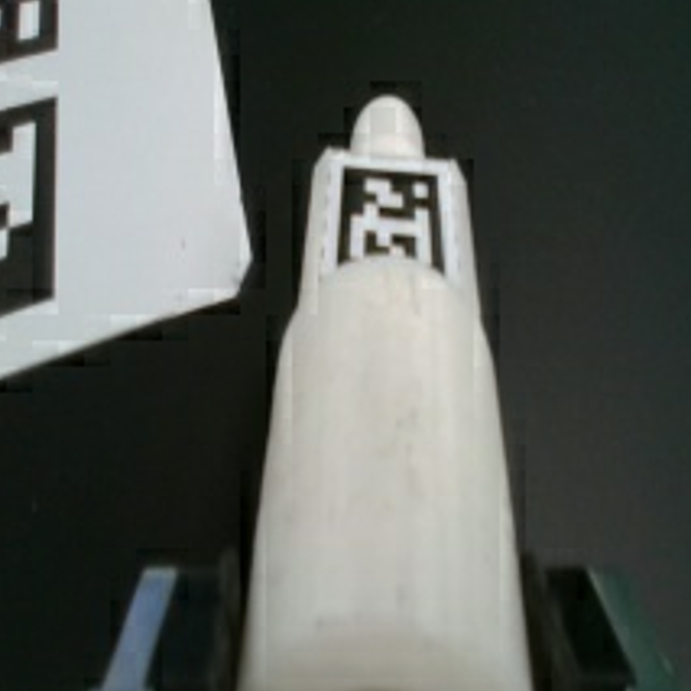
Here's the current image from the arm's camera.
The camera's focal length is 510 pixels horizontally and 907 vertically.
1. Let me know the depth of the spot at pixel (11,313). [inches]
5.1
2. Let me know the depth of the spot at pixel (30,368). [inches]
4.9
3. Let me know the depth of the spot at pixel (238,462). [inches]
4.6
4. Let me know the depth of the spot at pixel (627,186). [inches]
6.1
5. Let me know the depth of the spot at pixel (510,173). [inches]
6.1
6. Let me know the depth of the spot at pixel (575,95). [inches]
6.7
